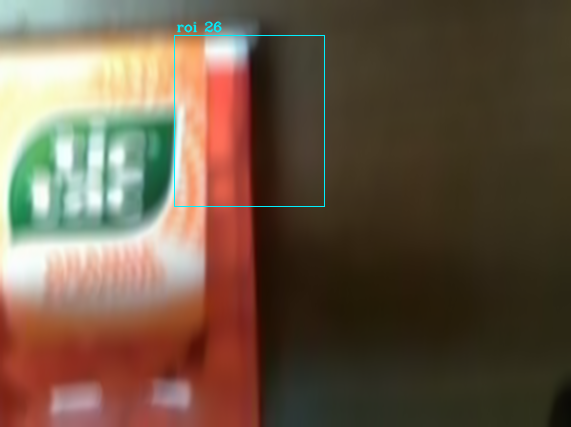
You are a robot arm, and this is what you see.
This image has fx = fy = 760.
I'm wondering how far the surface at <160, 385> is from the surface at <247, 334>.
1.4 centimetres.
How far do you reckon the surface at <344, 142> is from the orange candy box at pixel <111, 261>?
3.9 centimetres.
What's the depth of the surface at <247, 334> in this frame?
10.3 centimetres.
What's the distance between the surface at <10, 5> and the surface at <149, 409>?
5.9 centimetres.
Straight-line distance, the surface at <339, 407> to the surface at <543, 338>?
3.4 centimetres.
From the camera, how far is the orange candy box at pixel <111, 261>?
9.7 centimetres.
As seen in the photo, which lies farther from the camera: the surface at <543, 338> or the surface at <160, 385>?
The surface at <543, 338>.
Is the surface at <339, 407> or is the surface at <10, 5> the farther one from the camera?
The surface at <339, 407>.
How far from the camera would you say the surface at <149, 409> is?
10.5 centimetres.
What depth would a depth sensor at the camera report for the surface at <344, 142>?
11.4 centimetres.
